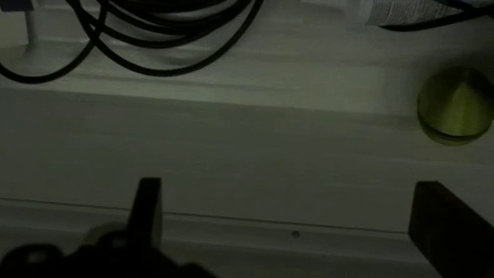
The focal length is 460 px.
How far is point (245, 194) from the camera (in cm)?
44.9
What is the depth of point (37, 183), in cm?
46.1
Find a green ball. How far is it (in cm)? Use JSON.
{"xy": [453, 107], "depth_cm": 38.1}
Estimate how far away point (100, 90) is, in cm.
43.2
